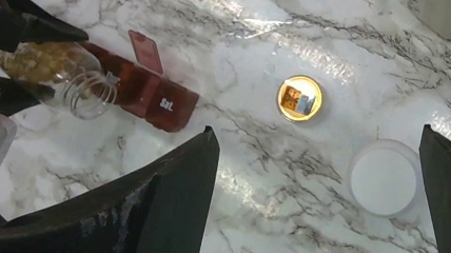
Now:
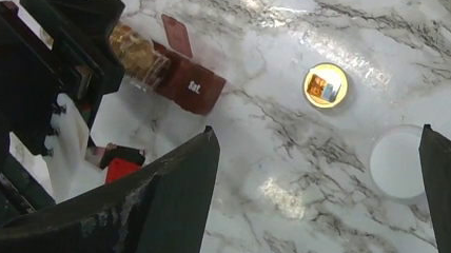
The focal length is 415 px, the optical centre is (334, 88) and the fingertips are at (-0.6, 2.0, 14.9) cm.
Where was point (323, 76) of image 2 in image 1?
[297, 88]
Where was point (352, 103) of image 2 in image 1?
[327, 115]
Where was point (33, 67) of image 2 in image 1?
out of view
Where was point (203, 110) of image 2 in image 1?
[177, 127]
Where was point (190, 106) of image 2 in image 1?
[162, 124]
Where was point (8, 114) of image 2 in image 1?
out of view
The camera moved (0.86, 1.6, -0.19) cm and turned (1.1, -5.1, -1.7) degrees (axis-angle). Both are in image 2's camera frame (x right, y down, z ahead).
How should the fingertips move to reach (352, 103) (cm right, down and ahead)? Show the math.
In image 1: (327, 115)
Lens distortion: small
Corrected for the turn = (327, 115) rotated by (-1.1, 5.1, 1.7) degrees = (363, 123)
Parallax in y = 123 - 103 = 20 px
Pixels from centre = 123 - 88 = 35 px
Depth = (focal length * move down - pixels from centre * move ahead) / parallax = (415 * 1.6 - 35 * (-0.19)) / 20 = (664 - (-6.65)) / 20 = 670.65 / 20 = 33.5 cm
Right of the camera = (x - centre x) * depth / focal length = (352 - 334) * 33.5 / 415 = 1.5 cm
Down from the camera = (y - centre y) * depth / focal length = (103 - 88) * 33.5 / 415 = 1.2 cm
From the fingertips = (right, down, depth) - fingertips = (1.5, 1.2, 33.5) - (-0.6, 2.0, 14.9) = (2.1, -0.8, 18.6) cm
Would closing now pinch that exact spot? no
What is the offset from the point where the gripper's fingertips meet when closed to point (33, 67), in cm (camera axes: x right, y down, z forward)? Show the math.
In image 1: out of view, so can't triangulate
Depth: about 25.6 cm
Right of the camera: about -18.9 cm
Down from the camera: about -1.3 cm
From the fingertips = (right, down, depth) - fingertips = (-18.9, -1.3, 25.6) - (-0.6, 2.0, 14.9) = (-18.3, -3.3, 10.7) cm
Would closing now pinch that exact spot? no
